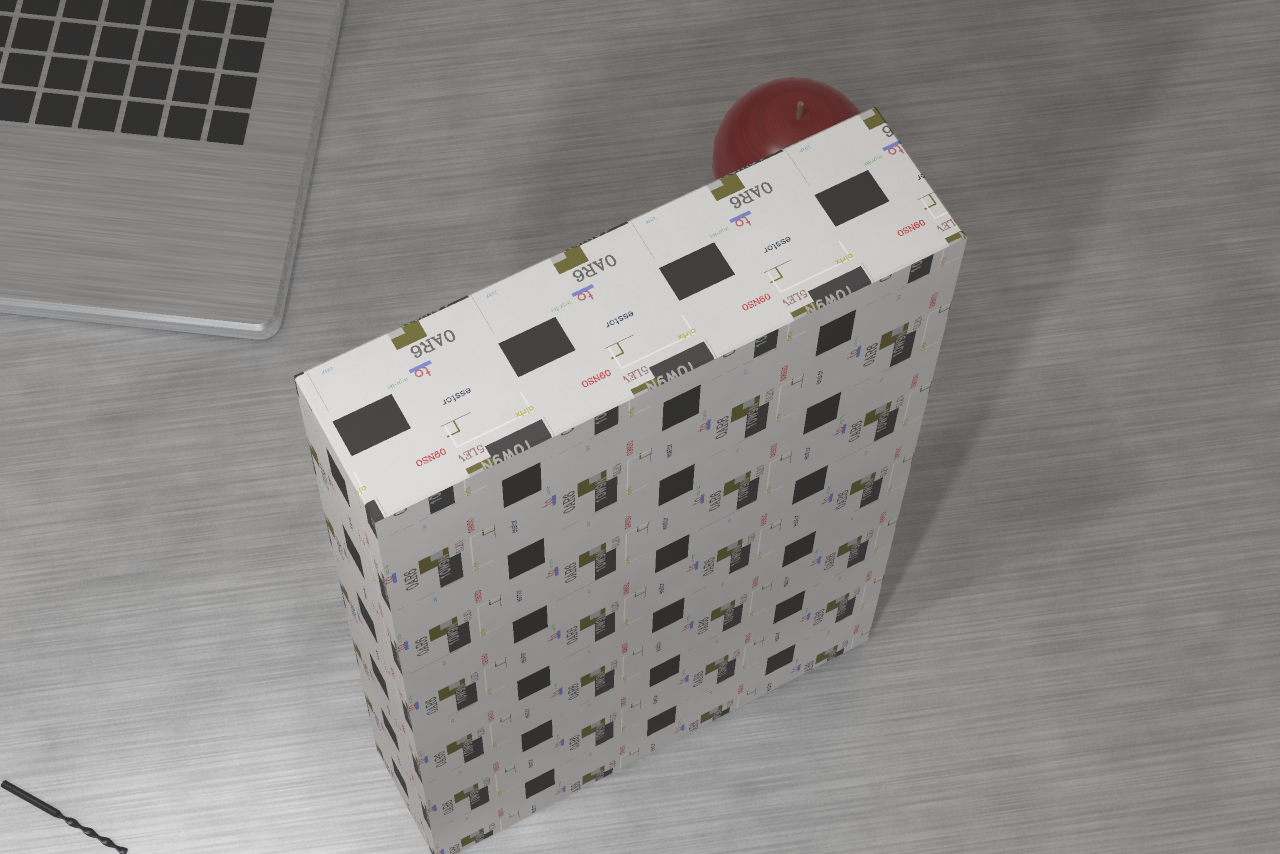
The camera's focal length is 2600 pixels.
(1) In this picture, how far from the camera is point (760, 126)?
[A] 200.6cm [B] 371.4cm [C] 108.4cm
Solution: C
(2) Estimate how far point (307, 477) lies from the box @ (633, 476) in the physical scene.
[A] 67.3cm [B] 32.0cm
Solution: B
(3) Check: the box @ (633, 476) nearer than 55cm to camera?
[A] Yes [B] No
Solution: B
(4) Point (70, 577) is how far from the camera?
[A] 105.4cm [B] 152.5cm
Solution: A
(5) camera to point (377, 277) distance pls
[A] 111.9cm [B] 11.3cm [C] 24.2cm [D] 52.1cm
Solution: A
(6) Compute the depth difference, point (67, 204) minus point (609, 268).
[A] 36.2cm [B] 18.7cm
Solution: A
